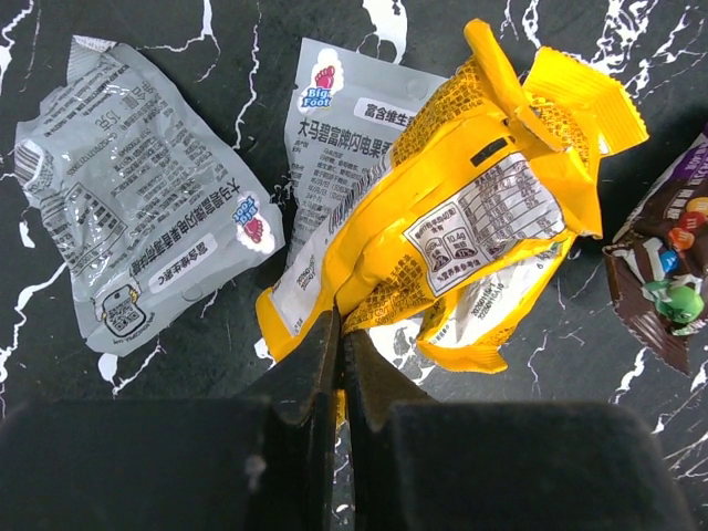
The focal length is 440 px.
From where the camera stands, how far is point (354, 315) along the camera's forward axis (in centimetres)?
12.8

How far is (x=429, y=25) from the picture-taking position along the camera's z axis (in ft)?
0.531

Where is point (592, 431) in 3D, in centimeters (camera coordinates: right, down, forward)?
(1.8, 1.2, 3.2)

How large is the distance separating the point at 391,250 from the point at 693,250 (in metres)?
0.115

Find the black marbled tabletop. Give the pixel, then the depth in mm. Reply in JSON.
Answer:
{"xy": [221, 44], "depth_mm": 159}

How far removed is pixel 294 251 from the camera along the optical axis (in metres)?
0.171

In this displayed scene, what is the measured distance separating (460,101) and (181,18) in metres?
0.111

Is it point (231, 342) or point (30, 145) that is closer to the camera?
point (30, 145)

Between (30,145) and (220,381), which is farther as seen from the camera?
(220,381)

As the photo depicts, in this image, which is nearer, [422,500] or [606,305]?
[422,500]

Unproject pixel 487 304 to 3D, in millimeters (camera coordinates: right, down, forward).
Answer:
(53, 14, 164)

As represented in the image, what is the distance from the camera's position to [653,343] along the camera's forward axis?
163 millimetres

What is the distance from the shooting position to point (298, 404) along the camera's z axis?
0.074 metres

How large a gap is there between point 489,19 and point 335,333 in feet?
0.435

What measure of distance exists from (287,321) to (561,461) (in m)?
0.130

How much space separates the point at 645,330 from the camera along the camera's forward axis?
0.163 m

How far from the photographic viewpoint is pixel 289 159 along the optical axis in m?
0.171

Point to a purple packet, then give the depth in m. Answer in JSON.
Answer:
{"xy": [664, 266], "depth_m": 0.155}

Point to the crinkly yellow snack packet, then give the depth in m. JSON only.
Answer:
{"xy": [465, 221], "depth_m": 0.107}

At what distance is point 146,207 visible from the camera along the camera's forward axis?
0.526 ft
